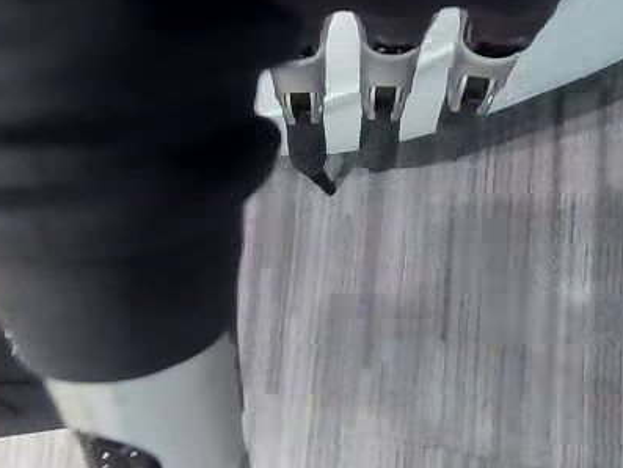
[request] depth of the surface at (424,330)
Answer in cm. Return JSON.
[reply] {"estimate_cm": 68}
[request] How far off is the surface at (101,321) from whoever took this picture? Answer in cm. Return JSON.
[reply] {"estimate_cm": 5}
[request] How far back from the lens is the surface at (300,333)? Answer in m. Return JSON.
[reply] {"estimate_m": 0.82}
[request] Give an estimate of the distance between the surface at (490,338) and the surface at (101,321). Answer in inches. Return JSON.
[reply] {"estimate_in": 25}
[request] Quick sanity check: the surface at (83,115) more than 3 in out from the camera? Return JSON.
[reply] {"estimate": false}
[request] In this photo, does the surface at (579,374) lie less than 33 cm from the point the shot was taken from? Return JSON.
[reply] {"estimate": false}
